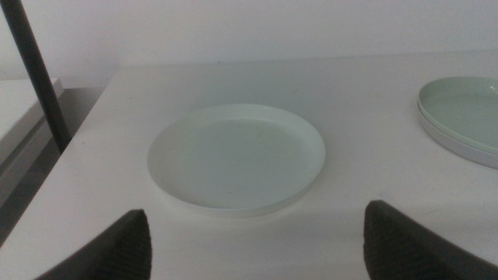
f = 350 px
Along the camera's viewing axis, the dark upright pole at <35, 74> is 378 millimetres out.
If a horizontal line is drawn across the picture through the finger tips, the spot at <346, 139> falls above it.
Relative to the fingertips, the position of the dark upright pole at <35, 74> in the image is higher.
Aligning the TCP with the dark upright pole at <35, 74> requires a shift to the left.
